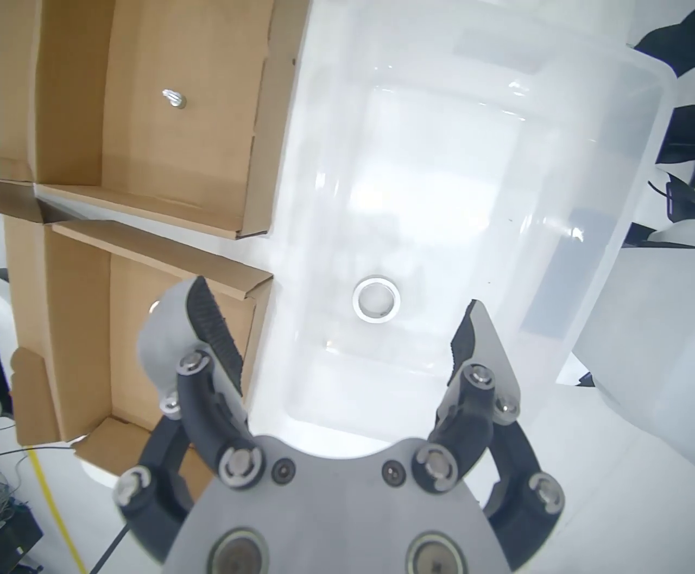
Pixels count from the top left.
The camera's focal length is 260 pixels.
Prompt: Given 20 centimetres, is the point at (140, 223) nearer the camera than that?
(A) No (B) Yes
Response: A

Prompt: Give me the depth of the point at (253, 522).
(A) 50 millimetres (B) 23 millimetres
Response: A

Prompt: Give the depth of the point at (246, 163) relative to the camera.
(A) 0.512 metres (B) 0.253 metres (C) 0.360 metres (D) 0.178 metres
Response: B

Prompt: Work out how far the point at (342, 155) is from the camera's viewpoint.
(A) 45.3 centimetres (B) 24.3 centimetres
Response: B

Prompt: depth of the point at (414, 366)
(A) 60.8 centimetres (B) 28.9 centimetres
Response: B

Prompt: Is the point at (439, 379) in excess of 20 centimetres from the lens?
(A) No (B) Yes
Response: B

